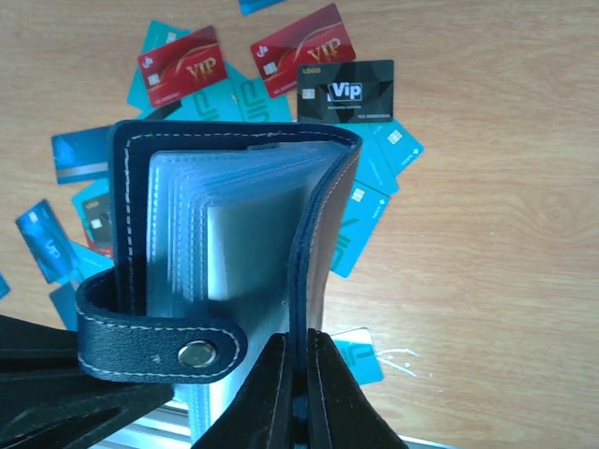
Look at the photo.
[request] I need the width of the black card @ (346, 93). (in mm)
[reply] It's about 52 millimetres across.
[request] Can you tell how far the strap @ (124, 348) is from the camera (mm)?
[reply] Depth: 90 millimetres.
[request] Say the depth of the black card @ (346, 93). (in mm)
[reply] Looks like 325 millimetres.
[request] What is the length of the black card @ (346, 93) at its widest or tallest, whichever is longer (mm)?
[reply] close to 83 millimetres
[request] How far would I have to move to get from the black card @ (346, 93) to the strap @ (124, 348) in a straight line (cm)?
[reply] About 29.0 centimetres apart.
